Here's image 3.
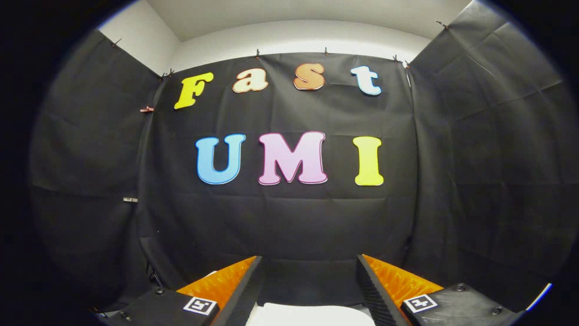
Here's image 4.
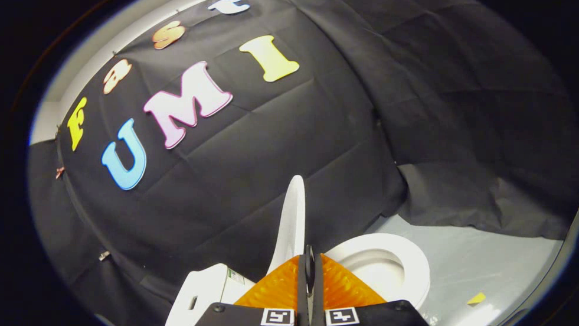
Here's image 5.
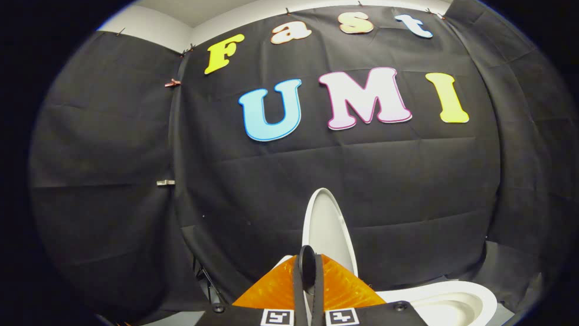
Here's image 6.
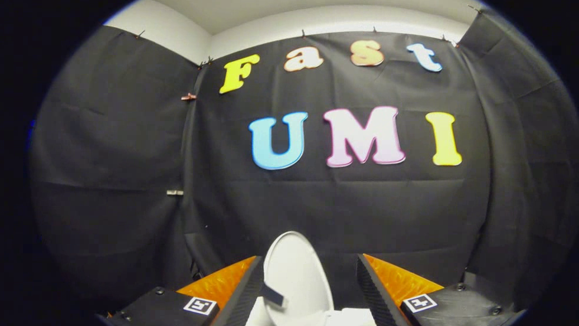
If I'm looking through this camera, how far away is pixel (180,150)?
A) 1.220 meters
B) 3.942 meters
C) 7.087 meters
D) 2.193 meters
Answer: A
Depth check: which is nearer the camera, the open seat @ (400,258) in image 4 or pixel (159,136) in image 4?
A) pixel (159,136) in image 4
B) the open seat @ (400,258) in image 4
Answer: B
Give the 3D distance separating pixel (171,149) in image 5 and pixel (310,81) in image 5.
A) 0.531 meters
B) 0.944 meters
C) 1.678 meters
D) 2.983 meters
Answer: B
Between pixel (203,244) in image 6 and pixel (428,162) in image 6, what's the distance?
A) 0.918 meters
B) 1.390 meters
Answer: B
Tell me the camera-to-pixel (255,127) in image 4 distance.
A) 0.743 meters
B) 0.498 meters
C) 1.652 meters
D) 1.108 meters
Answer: A
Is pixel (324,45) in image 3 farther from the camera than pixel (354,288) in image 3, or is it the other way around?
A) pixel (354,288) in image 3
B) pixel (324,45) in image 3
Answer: B
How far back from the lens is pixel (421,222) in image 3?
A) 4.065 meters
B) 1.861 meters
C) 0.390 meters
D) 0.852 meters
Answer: D
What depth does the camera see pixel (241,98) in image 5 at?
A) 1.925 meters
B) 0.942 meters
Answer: B
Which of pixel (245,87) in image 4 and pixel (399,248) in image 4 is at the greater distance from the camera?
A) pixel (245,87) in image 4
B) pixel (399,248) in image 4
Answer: A
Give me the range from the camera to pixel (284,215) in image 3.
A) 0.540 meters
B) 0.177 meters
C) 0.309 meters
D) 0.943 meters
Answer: D
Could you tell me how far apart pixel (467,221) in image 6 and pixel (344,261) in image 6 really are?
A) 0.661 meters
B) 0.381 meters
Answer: A
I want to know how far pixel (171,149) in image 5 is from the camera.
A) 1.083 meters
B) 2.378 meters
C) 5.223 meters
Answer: A
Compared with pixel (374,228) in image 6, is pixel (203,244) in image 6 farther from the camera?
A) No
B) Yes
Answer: B
